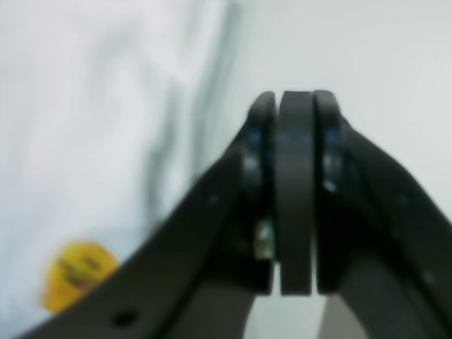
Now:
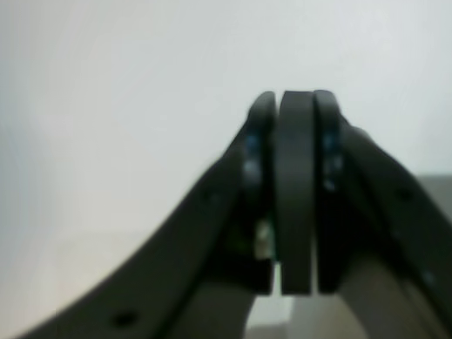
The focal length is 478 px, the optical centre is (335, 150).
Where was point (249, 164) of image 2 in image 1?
on the gripper
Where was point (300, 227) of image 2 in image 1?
on the gripper
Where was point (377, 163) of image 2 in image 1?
on the gripper
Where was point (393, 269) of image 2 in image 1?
on the gripper
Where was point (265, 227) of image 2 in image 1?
on the gripper
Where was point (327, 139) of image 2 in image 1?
on the gripper
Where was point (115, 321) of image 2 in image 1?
on the gripper
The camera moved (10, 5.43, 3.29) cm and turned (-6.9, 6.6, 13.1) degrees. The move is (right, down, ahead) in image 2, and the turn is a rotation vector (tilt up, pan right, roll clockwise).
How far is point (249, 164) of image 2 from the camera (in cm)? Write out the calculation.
Match in image 1: it moves with the camera, so can't triangulate
Estimated depth: about 9.1 cm
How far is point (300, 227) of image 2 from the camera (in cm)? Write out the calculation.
Match in image 1: it moves with the camera, so can't triangulate
Estimated depth: about 9.3 cm
